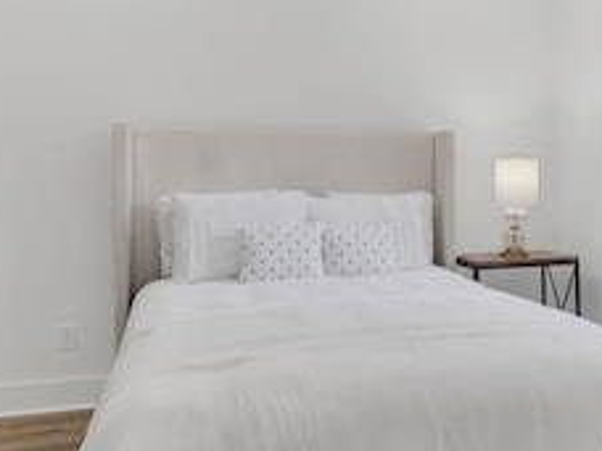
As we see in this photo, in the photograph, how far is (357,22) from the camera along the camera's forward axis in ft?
13.2

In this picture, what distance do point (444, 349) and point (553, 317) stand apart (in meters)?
0.56

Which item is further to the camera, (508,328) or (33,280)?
(33,280)

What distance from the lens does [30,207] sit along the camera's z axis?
3757mm

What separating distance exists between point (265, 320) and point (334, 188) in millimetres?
1674

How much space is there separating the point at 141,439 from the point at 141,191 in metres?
2.21

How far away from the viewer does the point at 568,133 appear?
412cm

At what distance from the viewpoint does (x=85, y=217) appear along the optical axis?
380 centimetres

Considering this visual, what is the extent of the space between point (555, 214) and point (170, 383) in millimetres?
3138

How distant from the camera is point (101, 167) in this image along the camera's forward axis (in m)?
3.81

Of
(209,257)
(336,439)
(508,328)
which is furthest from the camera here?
(209,257)

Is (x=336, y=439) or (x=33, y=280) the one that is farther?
(x=33, y=280)

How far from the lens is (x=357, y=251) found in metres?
3.41

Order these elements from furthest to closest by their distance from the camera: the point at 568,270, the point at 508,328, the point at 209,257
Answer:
1. the point at 568,270
2. the point at 209,257
3. the point at 508,328

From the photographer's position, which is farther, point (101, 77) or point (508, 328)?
point (101, 77)

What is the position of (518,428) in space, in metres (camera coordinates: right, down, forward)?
(0.54, 0.49, 1.77)

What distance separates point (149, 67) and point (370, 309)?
202cm

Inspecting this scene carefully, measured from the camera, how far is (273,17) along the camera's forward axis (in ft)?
12.8

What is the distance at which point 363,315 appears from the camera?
2343mm

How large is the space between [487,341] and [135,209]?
7.23 ft

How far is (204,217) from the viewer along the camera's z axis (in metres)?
3.45

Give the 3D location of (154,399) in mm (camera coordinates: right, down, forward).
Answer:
(-306, 375, 1702)

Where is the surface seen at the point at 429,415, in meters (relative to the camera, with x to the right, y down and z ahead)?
(0.31, 0.45, 1.74)
